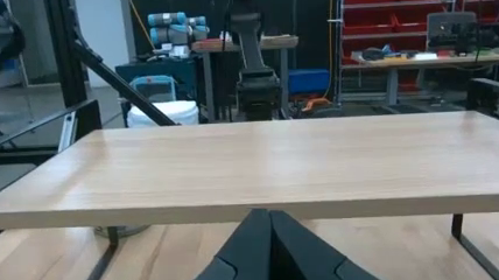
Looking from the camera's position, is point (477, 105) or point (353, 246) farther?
point (353, 246)

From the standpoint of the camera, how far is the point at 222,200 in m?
0.222

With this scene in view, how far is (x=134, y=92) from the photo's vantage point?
2.387ft

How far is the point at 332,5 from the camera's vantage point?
4113 millimetres

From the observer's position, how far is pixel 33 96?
14.567ft

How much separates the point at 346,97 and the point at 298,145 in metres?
3.848

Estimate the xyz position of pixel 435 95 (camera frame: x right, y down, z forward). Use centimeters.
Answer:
(167.4, -40.0, 348.3)

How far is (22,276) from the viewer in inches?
15.69

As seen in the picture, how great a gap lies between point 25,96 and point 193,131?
4.831 m

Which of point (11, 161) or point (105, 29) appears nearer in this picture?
point (11, 161)

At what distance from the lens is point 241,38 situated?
80.2 cm

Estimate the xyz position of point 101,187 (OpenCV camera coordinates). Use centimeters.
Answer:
(-9.9, 3.2, 24.9)

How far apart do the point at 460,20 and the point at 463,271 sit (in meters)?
3.465

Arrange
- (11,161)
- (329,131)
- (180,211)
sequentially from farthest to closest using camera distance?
(11,161) → (329,131) → (180,211)

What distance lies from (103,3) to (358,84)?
3.189 m

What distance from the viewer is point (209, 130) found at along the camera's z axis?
383mm

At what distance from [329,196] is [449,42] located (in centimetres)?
360.7

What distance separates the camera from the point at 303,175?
0.827 ft

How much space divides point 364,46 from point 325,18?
1.793 ft

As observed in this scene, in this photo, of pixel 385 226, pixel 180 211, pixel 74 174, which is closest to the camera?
pixel 180 211

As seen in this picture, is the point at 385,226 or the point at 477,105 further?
the point at 385,226

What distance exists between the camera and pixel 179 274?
0.396 metres

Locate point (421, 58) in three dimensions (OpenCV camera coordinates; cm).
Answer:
(138.9, -65.2, 313.7)
